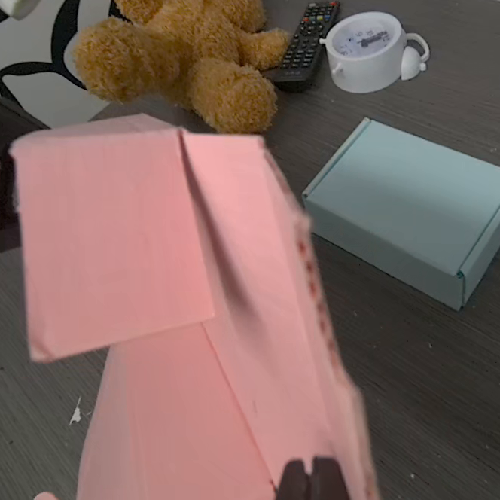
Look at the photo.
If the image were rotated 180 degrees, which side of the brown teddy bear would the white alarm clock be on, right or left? left
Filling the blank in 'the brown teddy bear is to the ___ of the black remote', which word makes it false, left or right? right
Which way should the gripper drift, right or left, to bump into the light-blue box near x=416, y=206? right
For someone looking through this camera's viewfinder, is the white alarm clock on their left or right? right
